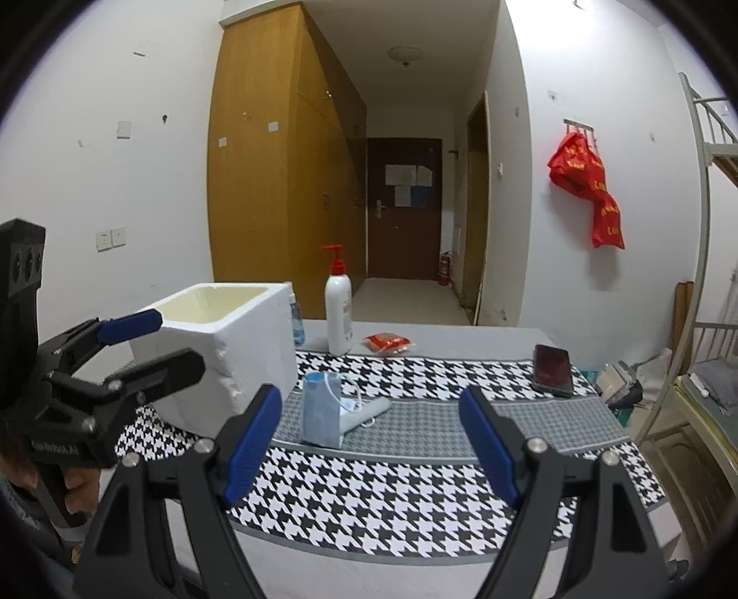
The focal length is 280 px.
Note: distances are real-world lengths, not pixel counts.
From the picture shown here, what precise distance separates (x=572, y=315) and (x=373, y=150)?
3367 millimetres

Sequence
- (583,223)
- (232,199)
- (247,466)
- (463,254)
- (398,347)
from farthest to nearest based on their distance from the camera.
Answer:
(463,254), (232,199), (583,223), (398,347), (247,466)

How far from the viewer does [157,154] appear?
979mm

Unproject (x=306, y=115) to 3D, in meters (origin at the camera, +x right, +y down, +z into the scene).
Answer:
(-0.409, -1.276, 1.464)

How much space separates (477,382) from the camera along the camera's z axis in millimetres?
431

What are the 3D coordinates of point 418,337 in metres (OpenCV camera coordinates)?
(0.103, 0.051, 0.589)

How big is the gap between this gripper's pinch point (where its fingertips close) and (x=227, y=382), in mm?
195

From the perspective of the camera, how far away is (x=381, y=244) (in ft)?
12.977

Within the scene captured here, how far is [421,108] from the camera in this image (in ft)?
10.375

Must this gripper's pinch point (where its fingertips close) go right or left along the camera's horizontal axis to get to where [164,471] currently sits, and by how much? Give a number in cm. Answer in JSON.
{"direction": "left", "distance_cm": 6.2}

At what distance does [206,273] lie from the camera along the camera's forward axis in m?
1.593

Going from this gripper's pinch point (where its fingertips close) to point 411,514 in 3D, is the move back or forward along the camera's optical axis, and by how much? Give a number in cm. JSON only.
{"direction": "forward", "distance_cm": 9.1}

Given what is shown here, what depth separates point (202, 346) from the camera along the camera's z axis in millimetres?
239

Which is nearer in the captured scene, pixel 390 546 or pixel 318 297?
pixel 390 546

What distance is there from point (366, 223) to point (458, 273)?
1519 mm

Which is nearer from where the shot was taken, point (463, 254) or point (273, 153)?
point (273, 153)

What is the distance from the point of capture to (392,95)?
114.96 inches

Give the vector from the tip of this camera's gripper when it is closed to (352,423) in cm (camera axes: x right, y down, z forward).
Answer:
(-2.3, 10.2, 20.7)

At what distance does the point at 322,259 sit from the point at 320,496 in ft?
6.570

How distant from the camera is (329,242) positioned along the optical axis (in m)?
2.276

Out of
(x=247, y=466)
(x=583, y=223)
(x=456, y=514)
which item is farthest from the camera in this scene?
(x=583, y=223)

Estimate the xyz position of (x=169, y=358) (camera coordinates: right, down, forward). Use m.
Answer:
(-0.093, 0.021, 0.106)

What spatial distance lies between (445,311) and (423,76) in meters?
2.670

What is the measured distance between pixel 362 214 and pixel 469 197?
1527mm

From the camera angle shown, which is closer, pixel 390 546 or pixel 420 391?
pixel 390 546

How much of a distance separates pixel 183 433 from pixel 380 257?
3867mm

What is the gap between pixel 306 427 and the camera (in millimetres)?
300
